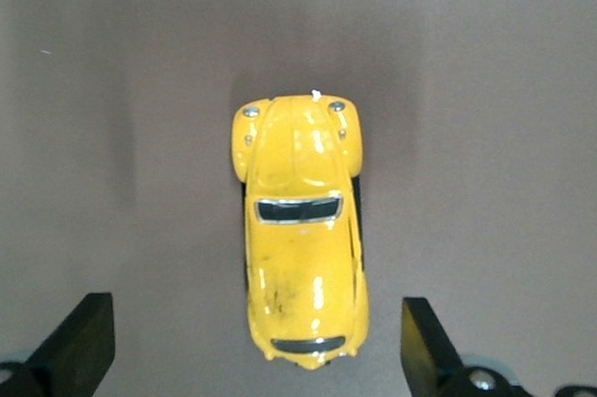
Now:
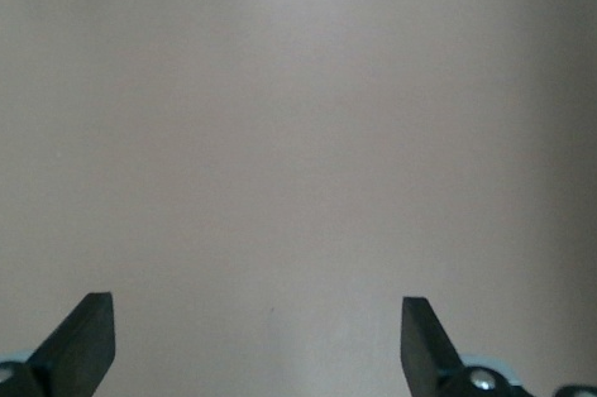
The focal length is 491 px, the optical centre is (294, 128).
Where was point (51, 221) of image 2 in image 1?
[12, 187]
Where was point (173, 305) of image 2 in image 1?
[225, 390]
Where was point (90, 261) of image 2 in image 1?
[78, 277]
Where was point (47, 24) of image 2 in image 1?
out of view
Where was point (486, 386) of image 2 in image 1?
on the gripper
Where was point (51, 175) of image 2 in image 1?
[22, 94]
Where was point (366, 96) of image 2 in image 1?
out of view
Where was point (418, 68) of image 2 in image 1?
out of view
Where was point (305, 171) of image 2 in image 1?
[544, 180]
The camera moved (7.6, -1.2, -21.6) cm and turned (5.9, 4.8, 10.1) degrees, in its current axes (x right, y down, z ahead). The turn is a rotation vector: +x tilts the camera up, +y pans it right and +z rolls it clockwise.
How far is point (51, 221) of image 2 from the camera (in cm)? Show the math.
Same point in image 1: (12, 187)
Lens distortion: small
Corrected for the turn = (12, 187) rotated by (-5.9, -4.8, -10.1) degrees = (-32, 300)
Shift in x = -32 - 51 = -83 px
Pixels from centre = -32 - 294 = -326 px
Depth = (focal length · move right - pixels from centre · move ahead) / shift = (491 · 7.6 - (-326) · (-21.6)) / (-83) = (3731.6 - 7041.6) / (-83) = -3310 / (-83) = 39.9 cm
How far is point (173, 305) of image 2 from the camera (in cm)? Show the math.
Same point in image 1: (225, 390)
Lens distortion: small
Corrected for the turn = (225, 390) rotated by (-5.9, -4.8, -10.1) degrees = (232, 475)
Shift in y = 475 - 305 = 170 px
Pixels from centre = 475 - 128 = 347 px
Depth = (focal length · move down - pixels from centre · move ahead) / shift = (491 · (-1.2) - 347 · (-21.6)) / 170 = (-589.2 - (-7495.2)) / 170 = 6906 / 170 = 40.6 cm
